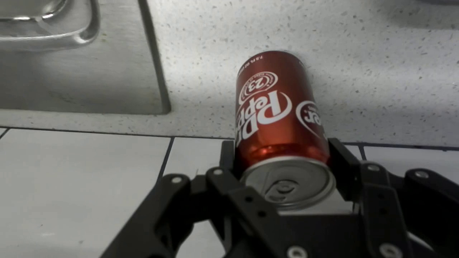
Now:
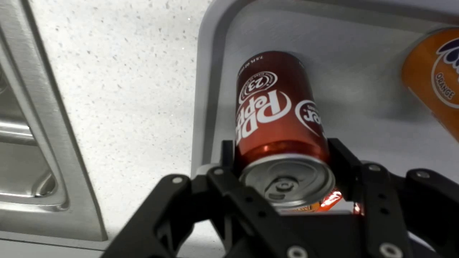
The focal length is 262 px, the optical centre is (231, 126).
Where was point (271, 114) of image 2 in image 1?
moved
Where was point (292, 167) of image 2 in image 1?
moved
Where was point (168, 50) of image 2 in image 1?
out of view
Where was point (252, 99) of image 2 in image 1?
moved
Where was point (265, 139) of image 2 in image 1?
moved
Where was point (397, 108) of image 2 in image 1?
out of view
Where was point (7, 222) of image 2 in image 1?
[18, 87]
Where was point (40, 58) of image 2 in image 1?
out of view
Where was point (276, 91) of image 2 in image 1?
moved
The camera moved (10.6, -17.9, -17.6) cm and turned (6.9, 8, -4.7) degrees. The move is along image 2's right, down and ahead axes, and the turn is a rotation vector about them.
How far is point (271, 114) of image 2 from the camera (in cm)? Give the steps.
Same point in image 1: it moved, so can't triangulate
Estimated depth: about 14.9 cm
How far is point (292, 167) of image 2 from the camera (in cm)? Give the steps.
Same point in image 1: it moved, so can't triangulate
Estimated depth: about 13.6 cm
